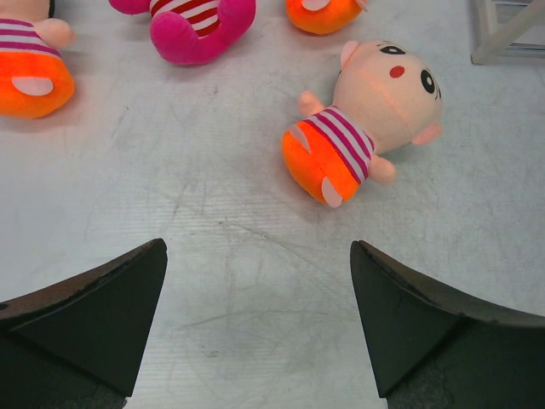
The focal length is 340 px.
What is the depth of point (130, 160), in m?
0.347
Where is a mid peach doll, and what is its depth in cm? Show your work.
Location: (387, 106)
Endpoints: (303, 187), (420, 59)
Span in the image = sqrt((420 - 303)^2 + (187 - 59)^2) = 173 px
Physical span: about 15.6 cm
Depth = focal length * physical span / span in the image = 340 * 15.6 / 173 = 30.7 cm
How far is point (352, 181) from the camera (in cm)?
31.1
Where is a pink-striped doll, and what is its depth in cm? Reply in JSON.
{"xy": [192, 31], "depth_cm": 31.4}
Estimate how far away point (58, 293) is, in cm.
8.5
